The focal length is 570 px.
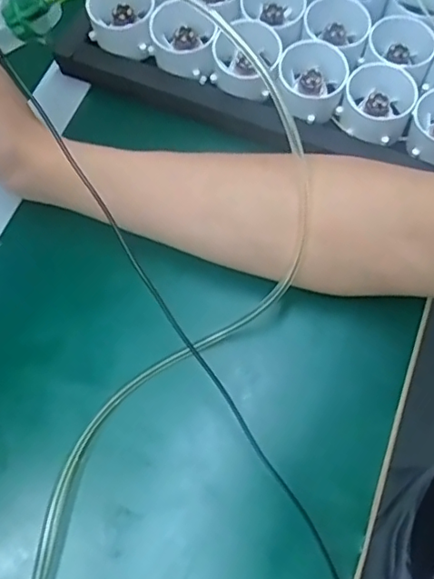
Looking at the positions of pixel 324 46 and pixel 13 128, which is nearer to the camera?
pixel 13 128

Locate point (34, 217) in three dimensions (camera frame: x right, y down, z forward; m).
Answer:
(-0.128, -0.050, 0.406)

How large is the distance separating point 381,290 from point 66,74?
0.993 ft

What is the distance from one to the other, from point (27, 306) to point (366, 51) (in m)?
0.31

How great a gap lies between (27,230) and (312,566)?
0.943 feet

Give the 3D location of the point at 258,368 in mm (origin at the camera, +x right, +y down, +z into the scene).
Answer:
(28, 52, 376)

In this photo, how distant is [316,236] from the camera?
0.34 meters

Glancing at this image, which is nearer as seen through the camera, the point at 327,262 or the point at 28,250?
the point at 327,262

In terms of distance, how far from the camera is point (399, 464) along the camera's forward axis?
0.57 meters

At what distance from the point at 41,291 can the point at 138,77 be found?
7.06 inches

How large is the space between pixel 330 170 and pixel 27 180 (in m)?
0.19

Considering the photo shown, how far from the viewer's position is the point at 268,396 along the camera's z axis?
0.37 meters

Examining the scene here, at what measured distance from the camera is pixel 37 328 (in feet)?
1.30

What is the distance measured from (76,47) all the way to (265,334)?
0.881ft

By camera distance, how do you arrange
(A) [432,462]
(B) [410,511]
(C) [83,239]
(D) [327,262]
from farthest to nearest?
(A) [432,462] → (B) [410,511] → (C) [83,239] → (D) [327,262]

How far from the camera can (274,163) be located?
1.120 feet

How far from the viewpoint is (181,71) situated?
0.43 m

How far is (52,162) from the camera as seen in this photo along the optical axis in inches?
14.52

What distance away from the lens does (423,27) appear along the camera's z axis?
40.9 cm

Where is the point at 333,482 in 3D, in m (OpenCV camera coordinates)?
(0.072, 0.119, 0.346)

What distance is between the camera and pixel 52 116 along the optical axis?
1.569 feet

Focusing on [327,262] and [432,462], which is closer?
[327,262]

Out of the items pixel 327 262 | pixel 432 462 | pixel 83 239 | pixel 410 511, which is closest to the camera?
pixel 327 262
